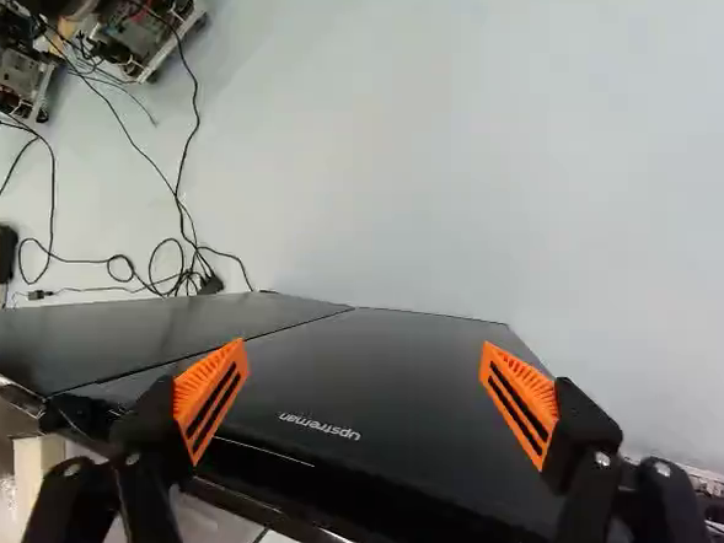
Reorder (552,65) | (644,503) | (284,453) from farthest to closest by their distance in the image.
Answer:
(552,65)
(284,453)
(644,503)

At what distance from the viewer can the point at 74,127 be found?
5.185 feet

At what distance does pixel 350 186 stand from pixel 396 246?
26.6 centimetres

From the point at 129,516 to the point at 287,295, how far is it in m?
0.989

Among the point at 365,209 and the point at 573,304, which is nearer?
the point at 573,304

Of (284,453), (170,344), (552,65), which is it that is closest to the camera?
(284,453)

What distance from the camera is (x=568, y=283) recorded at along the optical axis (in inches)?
31.39

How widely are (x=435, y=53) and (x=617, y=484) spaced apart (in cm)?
114.6

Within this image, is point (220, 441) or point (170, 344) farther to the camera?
point (170, 344)

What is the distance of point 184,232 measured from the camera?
129.6 cm

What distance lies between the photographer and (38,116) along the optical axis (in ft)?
5.449

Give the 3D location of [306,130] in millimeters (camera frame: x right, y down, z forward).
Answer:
(-199, -508, 1094)

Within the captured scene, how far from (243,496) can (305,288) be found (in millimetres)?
918

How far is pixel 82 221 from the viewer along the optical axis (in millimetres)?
1545

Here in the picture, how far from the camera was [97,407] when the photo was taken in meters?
0.238

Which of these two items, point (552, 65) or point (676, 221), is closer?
point (676, 221)

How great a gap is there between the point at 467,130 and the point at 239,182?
0.862 m

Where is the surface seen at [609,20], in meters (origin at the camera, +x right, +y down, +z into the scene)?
(0.669, -0.682, 0.785)

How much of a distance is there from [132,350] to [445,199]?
0.843 meters

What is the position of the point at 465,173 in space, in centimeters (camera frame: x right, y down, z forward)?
(31.5, -29.6, 90.1)

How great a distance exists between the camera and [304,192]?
3.578 feet

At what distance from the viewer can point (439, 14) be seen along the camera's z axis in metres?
0.943

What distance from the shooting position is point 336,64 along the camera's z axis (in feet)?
3.473
